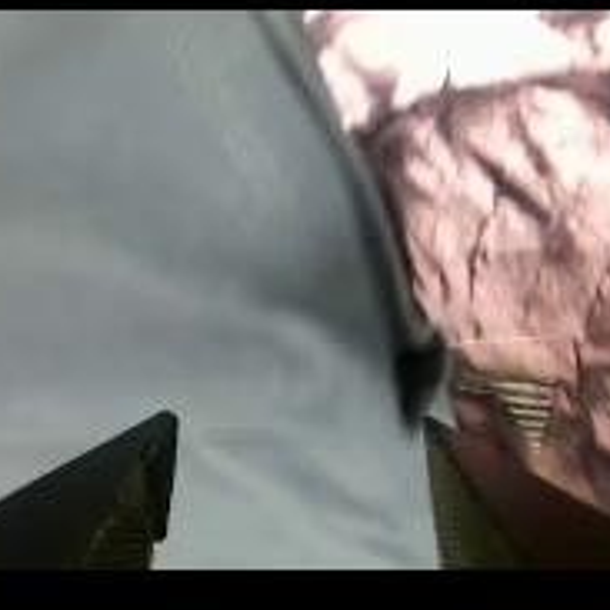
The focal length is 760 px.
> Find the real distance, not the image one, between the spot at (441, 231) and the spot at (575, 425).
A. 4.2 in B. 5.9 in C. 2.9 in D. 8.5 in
C. 2.9 in
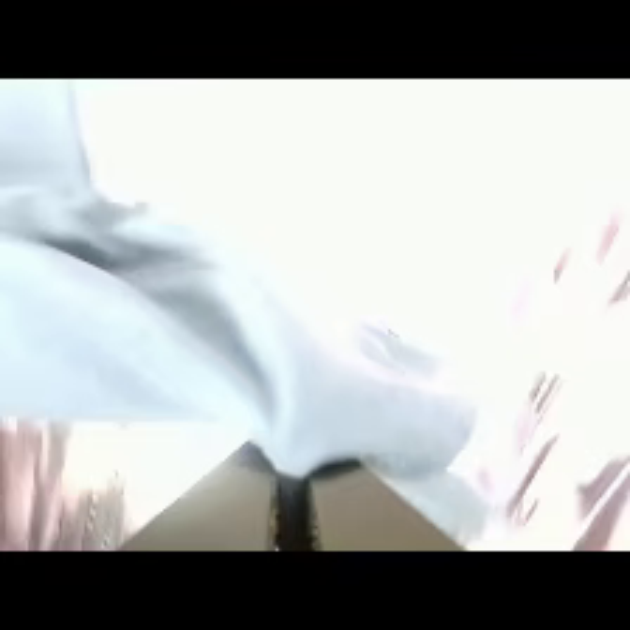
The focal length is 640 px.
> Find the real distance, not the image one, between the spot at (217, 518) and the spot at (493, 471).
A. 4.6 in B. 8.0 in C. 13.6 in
C. 13.6 in
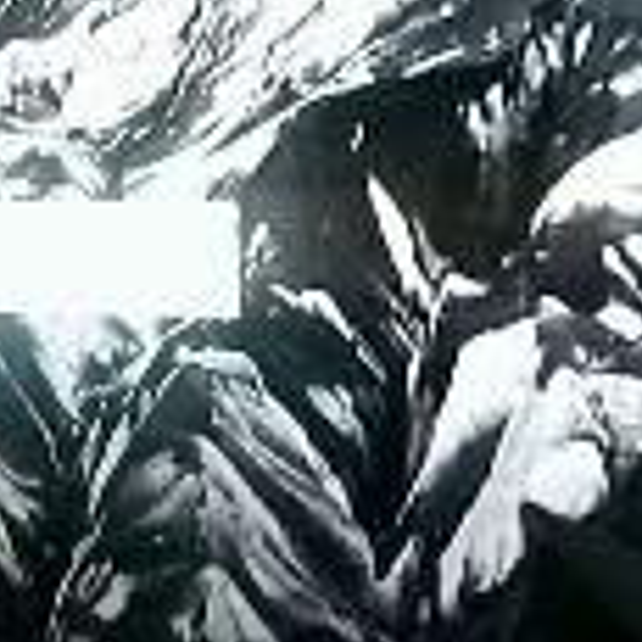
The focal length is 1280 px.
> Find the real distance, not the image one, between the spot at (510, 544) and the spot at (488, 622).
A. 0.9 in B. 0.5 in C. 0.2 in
A. 0.9 in
